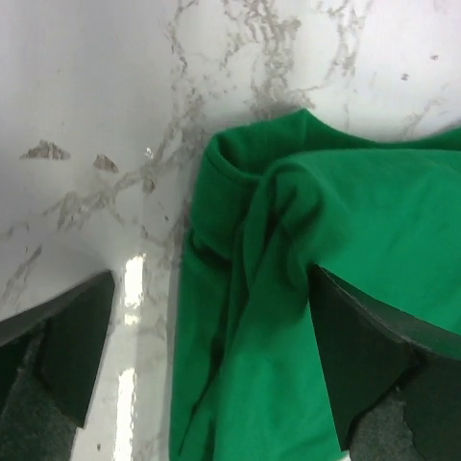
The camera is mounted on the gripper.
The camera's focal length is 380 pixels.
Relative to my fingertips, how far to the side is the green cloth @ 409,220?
right 9.9 cm
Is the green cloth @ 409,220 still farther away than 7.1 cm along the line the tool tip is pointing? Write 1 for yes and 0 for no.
0
